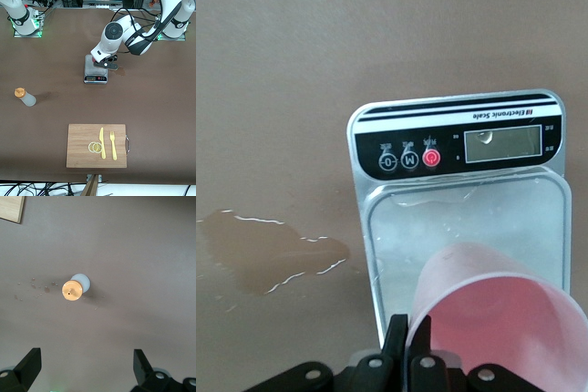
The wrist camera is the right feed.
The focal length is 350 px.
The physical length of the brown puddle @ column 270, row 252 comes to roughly 89 mm.
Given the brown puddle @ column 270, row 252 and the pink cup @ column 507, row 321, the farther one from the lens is the brown puddle.
